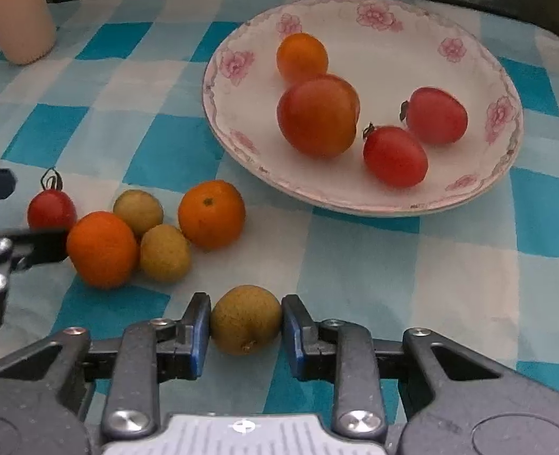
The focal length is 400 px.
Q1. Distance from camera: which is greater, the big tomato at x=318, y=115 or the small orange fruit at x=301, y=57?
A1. The small orange fruit.

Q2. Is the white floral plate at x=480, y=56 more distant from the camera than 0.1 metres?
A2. Yes.

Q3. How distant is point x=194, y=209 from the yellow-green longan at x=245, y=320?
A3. About 0.066 metres.

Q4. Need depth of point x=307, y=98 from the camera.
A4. About 0.184 metres.

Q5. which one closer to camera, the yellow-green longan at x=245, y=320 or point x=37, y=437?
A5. Point x=37, y=437.

